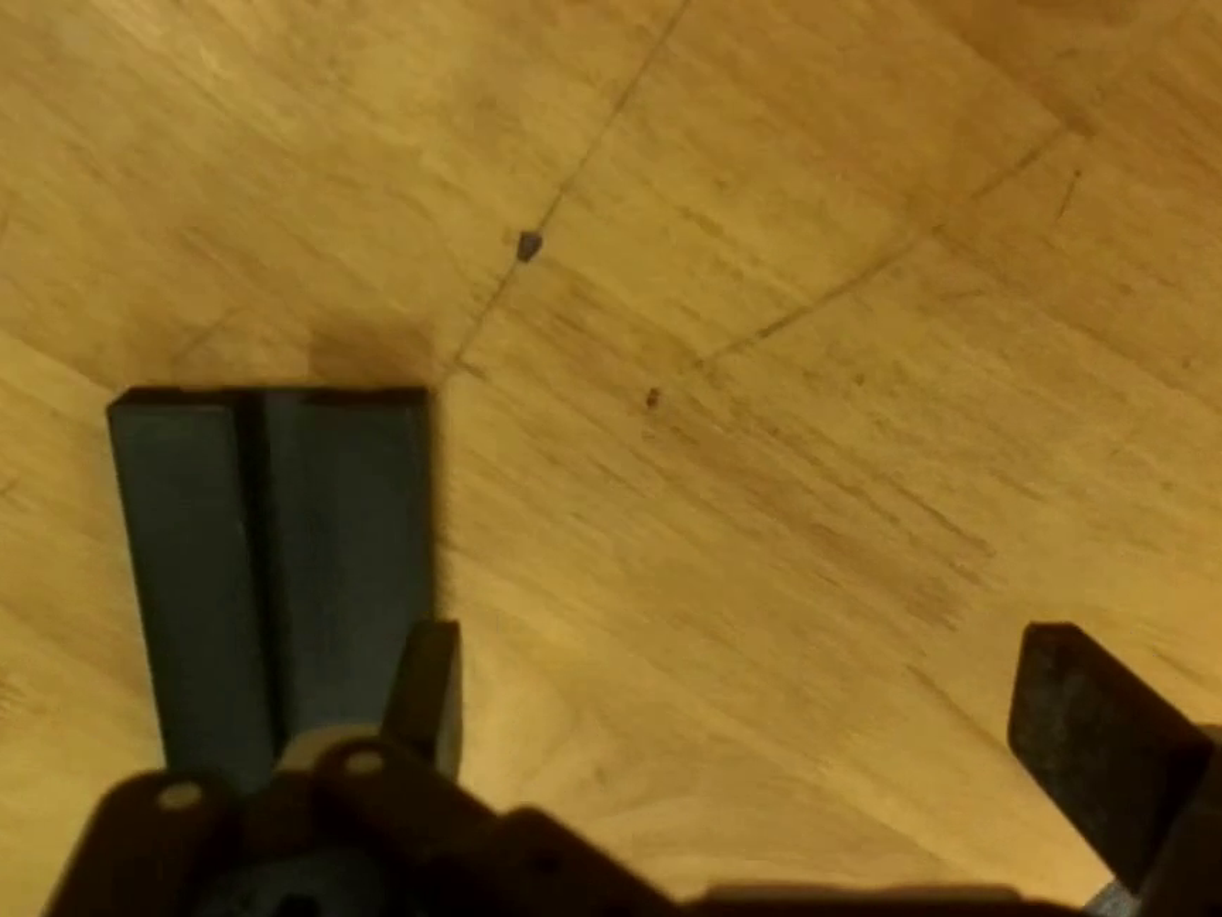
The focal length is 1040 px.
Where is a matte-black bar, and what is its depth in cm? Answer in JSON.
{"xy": [174, 429], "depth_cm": 21.0}
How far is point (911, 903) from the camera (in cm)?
9.4
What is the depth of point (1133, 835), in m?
0.131
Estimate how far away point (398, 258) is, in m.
0.213
